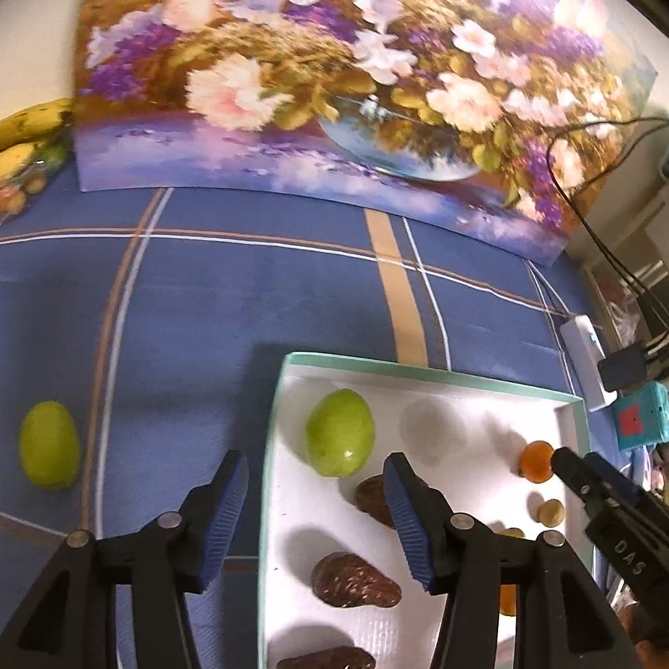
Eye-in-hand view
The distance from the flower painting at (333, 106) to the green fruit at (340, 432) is 10 in.
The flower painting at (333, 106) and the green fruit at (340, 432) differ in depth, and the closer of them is the green fruit.
